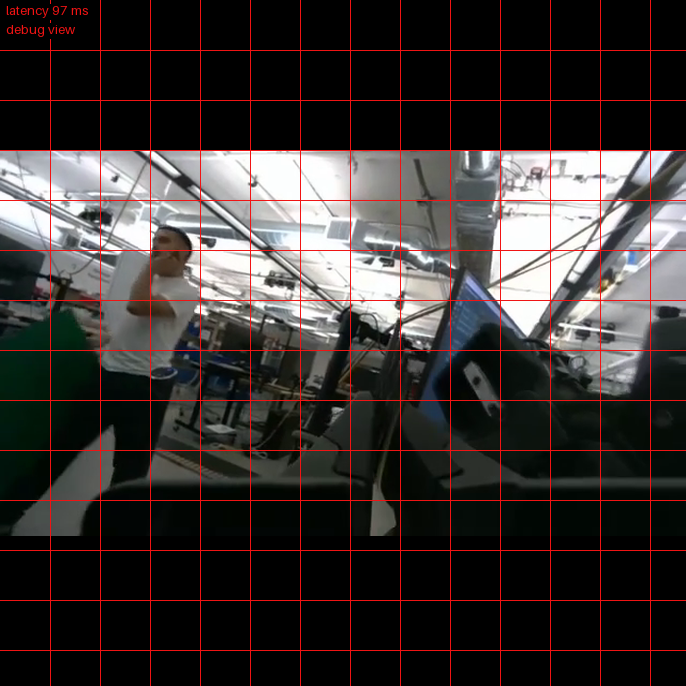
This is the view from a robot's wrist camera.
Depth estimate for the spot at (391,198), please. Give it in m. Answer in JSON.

{"value_m": 3.05}

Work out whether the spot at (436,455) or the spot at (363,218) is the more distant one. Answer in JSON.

{"value": "spot at (363,218)"}

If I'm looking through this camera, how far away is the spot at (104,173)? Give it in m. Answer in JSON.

{"value_m": 3.85}

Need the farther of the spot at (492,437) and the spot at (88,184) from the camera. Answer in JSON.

{"value": "spot at (88,184)"}

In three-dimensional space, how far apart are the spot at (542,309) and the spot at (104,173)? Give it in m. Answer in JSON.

{"value_m": 5.11}

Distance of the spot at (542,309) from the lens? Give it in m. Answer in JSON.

{"value_m": 3.77}

